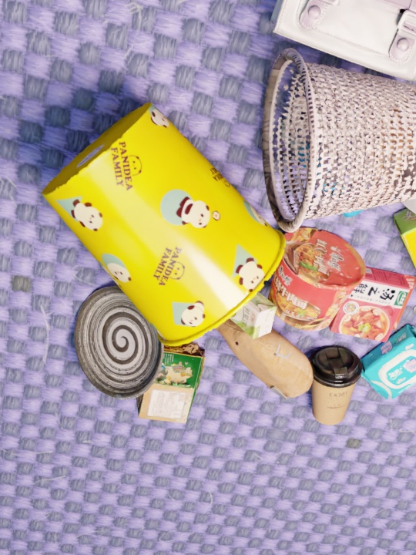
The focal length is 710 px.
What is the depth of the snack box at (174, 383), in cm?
116.7
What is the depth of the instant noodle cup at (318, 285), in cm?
108.3
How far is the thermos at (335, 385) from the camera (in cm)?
122.6
